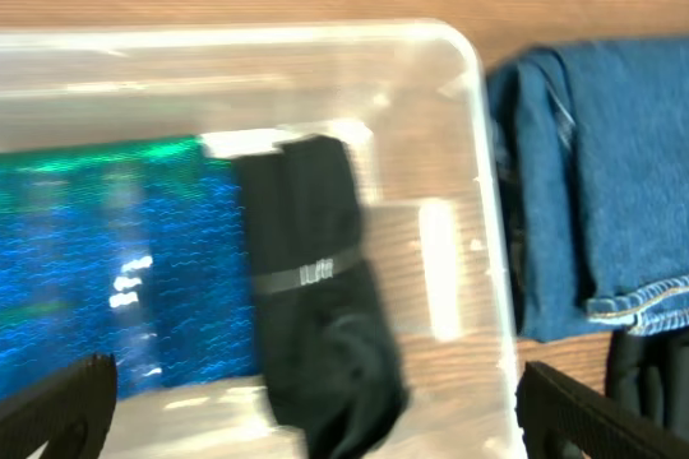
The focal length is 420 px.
Quick one: down or up in the image to get the gripper lined up with the jeans at (606, 106)? Answer: Up.
Could the fingertips reach the container at (370, 83) only by traveling more than 10 inches in a straight line? Answer: No.
which side of the image does the jeans at (606, 106) need to move toward to line up with the gripper? Answer: Left.
Looking at this image, if the gripper moves 20 inches forward, will the fingertips travel beyond the jeans at (606, 106)? Answer: Yes.
